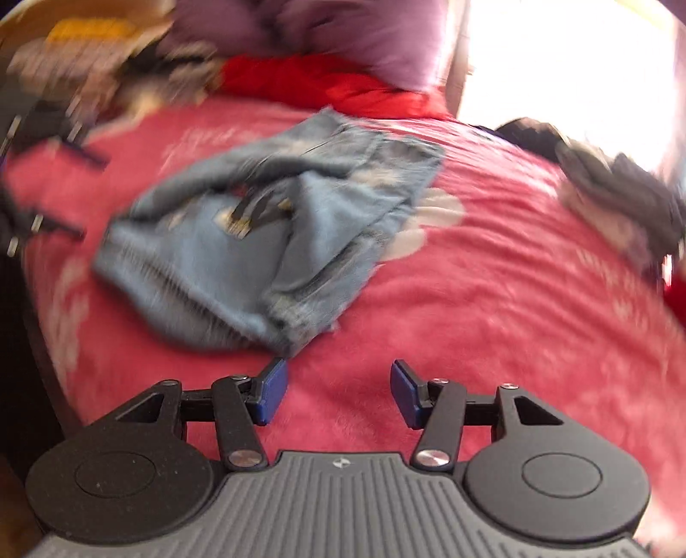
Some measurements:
What's the depth to the surface at column 101, row 350?
A: 5.7 inches B: 23.3 inches C: 11.5 inches

A: 5.7 inches

Depth to the surface at column 164, row 286, please.
A: 4.9 inches B: 7.0 inches

B: 7.0 inches

Which is more close to camera, the surface at column 252, row 193 or the surface at column 370, row 410?
A: the surface at column 370, row 410 B: the surface at column 252, row 193

A: the surface at column 370, row 410

